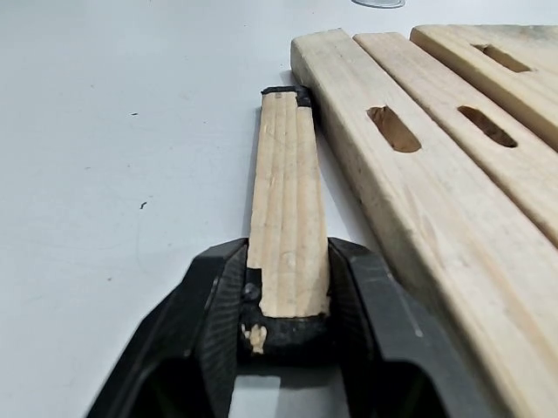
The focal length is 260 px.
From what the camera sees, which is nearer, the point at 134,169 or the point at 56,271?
the point at 56,271

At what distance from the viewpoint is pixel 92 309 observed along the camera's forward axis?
80 millimetres

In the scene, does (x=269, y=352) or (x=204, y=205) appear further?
(x=204, y=205)

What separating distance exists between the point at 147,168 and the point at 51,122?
0.069 meters

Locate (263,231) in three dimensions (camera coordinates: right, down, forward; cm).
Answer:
(-0.7, 0.1, 9.2)

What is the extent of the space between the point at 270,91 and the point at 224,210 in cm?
7.8

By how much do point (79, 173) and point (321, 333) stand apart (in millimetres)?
120

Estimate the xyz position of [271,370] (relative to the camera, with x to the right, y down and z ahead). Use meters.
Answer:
(-0.004, 0.039, 0.072)

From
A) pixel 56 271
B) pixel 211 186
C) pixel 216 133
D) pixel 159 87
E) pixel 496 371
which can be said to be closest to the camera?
pixel 496 371

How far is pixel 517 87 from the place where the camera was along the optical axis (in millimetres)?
118

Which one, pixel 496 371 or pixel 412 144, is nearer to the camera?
pixel 496 371

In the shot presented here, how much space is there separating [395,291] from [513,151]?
80mm

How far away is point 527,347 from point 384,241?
0.143 feet

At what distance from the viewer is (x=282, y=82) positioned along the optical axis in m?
0.168

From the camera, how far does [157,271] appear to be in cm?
8.8

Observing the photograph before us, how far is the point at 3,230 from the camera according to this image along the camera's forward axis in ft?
0.314

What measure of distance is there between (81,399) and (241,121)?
129 mm

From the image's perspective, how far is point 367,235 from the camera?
97 mm

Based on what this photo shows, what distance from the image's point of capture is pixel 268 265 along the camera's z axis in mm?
85

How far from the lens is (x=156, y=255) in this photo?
3.62 inches

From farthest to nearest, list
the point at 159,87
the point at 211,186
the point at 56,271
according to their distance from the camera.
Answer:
the point at 159,87 → the point at 211,186 → the point at 56,271

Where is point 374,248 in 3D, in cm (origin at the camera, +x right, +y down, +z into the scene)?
(3.2, 0.7, 9.3)

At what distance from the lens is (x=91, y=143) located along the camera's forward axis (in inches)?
4.99
